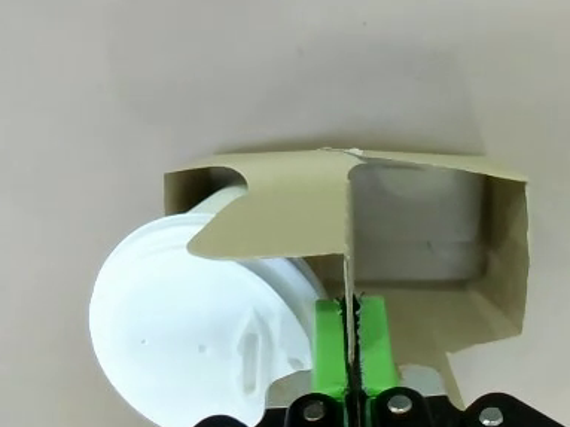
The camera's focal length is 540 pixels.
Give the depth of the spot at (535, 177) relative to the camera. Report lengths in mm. Its depth is about 320 mm.
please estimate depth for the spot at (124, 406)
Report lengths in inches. About 15.4 in.
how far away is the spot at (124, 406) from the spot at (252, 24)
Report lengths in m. ~0.295 m
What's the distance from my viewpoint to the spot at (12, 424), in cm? 41.2 cm, roughly.
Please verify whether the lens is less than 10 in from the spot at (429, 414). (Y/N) Y.
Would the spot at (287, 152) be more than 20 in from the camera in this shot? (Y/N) N.
